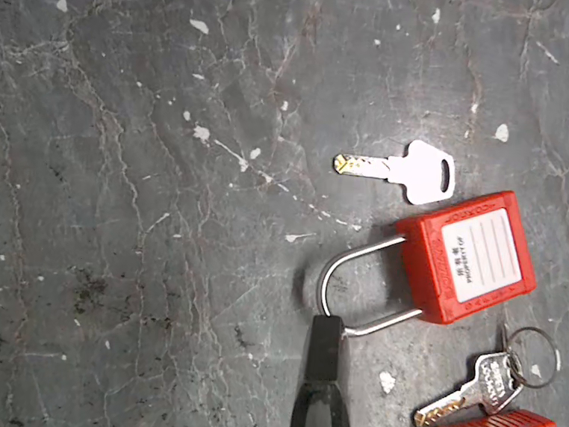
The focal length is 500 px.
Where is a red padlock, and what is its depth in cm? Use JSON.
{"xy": [464, 244], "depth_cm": 18.8}
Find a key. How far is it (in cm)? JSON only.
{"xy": [420, 170], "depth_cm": 20.6}
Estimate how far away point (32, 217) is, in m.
0.162
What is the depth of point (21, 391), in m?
0.158
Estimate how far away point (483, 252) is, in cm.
19.1
